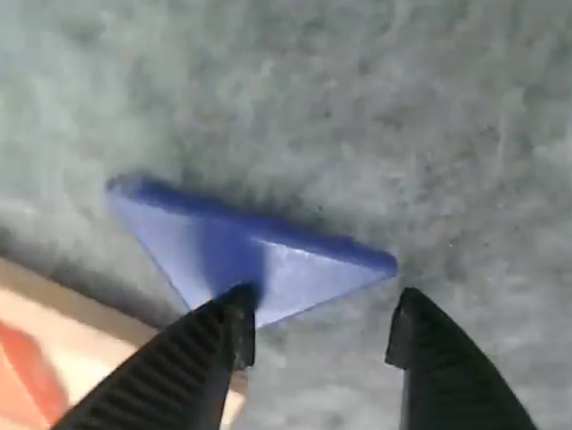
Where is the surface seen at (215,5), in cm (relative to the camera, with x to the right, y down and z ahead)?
(-1.3, -4.0, 10.1)

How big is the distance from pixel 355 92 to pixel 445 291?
0.175ft

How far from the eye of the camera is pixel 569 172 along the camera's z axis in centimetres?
11.1

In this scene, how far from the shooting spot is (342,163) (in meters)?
0.11

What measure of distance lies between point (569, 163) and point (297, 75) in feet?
0.19

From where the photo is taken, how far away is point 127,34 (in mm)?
105

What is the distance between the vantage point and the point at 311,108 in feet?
0.36

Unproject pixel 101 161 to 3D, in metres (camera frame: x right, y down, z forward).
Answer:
(-0.041, -0.012, 0.118)

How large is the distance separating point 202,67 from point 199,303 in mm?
56

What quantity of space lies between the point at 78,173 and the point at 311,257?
5.6 centimetres

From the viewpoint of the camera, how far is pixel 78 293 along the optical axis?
131 mm

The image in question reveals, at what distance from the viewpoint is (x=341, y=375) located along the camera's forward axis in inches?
5.59

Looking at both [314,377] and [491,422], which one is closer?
[491,422]

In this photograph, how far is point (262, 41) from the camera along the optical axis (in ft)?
0.34

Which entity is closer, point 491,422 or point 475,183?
point 491,422

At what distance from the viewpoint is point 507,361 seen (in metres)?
0.14

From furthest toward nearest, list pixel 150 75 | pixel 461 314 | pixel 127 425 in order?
pixel 461 314 > pixel 150 75 > pixel 127 425
